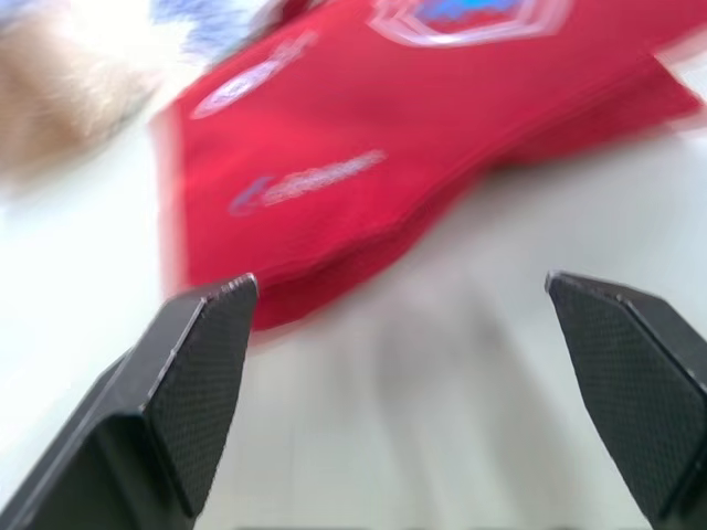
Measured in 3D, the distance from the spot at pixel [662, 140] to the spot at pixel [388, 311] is 4 inches.
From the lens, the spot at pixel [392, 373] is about 5 inches away.
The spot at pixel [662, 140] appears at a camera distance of 6 inches.
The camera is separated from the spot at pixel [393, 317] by 6 inches.
